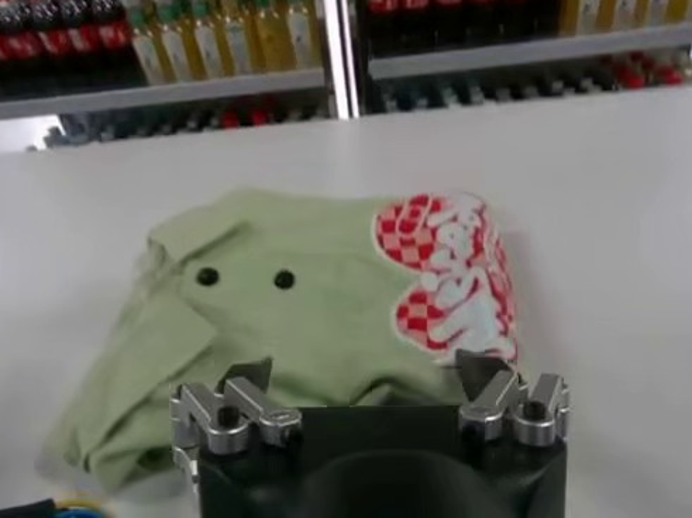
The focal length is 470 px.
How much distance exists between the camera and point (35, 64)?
3.670 ft

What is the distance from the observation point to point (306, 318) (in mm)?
286

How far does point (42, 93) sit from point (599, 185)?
127.4cm

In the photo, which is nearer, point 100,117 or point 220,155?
point 220,155

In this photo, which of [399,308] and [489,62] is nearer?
[399,308]

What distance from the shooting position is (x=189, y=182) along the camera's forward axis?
0.511 m

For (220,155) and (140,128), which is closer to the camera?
(220,155)

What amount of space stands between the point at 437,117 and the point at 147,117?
43.33 inches

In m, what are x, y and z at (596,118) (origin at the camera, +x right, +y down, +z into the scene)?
(0.280, -0.156, 0.514)

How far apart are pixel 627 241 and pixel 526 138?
19.3 cm

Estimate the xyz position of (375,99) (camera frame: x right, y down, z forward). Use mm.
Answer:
(81, -432, 1267)

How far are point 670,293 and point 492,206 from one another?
5.93 inches

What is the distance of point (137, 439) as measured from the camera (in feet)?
0.776

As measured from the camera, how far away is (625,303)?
297mm

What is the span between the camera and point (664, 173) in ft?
1.345

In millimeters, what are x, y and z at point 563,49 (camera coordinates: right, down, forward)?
(476, -458, 1012)

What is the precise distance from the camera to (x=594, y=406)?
0.795ft

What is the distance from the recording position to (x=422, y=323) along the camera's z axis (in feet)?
0.865

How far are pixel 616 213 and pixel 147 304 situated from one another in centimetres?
36.1

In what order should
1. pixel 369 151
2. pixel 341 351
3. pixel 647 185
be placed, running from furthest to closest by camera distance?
pixel 369 151, pixel 647 185, pixel 341 351

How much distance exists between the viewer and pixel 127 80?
3.725ft

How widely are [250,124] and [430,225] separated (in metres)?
1.029

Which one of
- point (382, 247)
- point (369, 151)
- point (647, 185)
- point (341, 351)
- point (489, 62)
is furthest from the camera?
point (489, 62)
